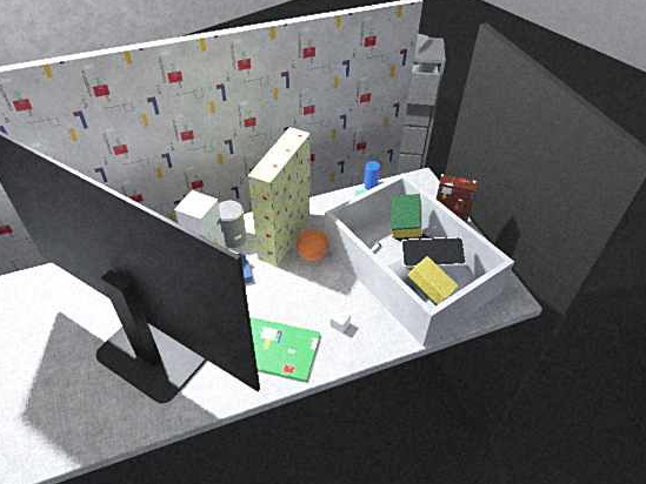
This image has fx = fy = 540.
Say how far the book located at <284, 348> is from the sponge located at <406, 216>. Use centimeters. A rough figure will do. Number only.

43

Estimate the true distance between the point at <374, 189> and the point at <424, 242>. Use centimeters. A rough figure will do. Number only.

20

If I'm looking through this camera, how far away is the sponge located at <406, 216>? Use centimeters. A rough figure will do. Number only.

131

